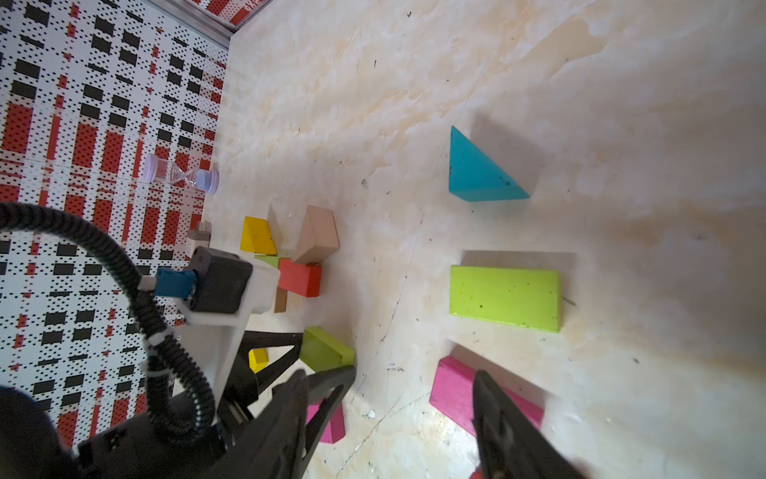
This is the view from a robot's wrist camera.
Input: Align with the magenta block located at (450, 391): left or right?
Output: right
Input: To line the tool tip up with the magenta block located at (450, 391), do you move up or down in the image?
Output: down
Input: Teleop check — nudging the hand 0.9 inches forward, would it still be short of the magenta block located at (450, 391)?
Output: Yep.
